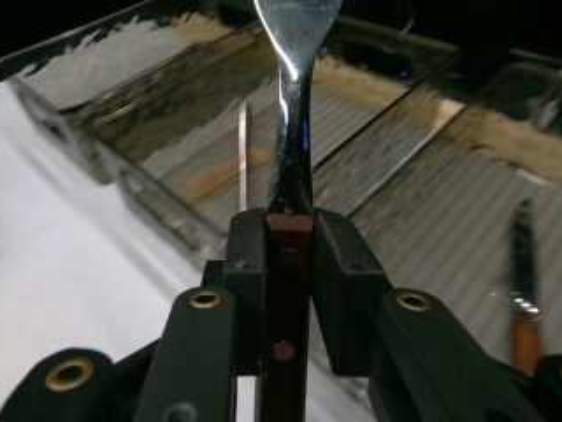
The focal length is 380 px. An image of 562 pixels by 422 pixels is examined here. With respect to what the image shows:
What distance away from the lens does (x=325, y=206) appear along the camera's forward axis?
0.266m

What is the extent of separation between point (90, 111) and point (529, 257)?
13.14 inches

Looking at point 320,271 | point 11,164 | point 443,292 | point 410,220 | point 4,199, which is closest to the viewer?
point 320,271

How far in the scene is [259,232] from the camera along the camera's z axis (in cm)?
8.6

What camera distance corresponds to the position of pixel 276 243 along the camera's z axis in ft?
0.291

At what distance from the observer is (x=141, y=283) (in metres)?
0.261

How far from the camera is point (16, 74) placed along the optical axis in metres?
0.362

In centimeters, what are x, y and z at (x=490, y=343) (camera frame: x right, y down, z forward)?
(12.1, 7.7, 23.1)

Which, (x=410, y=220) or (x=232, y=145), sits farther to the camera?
(x=232, y=145)

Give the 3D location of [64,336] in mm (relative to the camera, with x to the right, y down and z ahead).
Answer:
(-142, 82, 236)

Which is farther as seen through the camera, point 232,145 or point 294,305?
point 232,145

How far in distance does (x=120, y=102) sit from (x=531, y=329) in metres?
0.325

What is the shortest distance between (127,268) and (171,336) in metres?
0.234

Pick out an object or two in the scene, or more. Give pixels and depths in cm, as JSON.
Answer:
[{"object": "wooden-handled utensil", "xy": [290, 106], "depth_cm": 10.5}, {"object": "knife", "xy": [525, 291], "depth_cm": 25.3}]

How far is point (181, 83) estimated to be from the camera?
0.308 metres

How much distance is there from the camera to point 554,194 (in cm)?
30.9

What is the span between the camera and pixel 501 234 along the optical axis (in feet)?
0.930

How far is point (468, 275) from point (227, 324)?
24.1cm
